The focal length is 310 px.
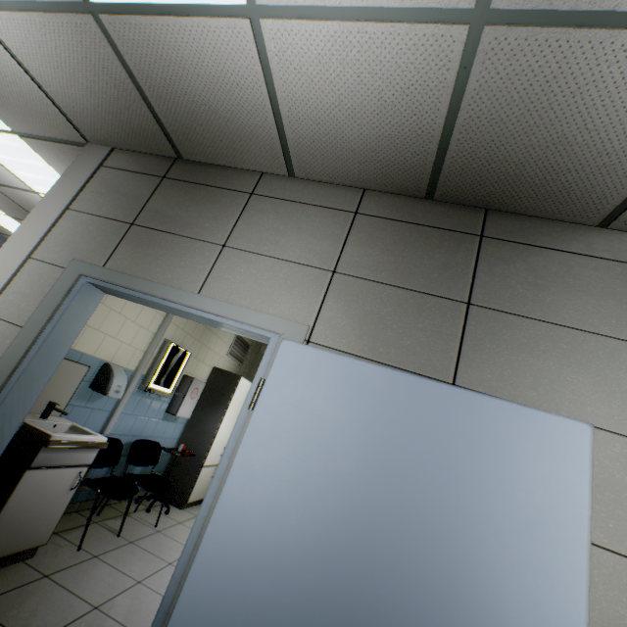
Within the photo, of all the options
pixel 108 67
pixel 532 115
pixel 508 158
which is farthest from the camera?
pixel 108 67

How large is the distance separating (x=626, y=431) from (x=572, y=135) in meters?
1.41

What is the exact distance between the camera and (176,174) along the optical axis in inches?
101

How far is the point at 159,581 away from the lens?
285 centimetres

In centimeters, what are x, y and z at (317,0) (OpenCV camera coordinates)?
(2, -135, 135)

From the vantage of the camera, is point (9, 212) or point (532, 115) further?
point (9, 212)

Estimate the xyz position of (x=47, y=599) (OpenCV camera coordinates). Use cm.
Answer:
(-187, 201, 221)

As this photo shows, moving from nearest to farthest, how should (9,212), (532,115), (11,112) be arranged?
(532,115), (11,112), (9,212)

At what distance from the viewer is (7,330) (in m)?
2.15

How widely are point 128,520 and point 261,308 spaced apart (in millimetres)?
3619

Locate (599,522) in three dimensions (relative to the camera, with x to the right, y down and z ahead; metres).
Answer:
(1.22, 0.89, 1.34)

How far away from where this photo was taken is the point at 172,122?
7.47 ft

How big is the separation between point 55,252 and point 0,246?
7.32 m

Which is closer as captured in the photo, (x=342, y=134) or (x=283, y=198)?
(x=342, y=134)

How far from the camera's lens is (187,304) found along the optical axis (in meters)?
2.02

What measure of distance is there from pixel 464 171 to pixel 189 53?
1.71m

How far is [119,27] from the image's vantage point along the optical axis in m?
1.77

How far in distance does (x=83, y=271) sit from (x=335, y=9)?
220cm

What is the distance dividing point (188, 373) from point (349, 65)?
4541 millimetres

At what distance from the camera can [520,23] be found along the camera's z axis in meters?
1.21

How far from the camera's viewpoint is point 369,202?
219 cm

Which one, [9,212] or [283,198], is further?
[9,212]

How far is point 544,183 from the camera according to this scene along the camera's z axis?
1.75m
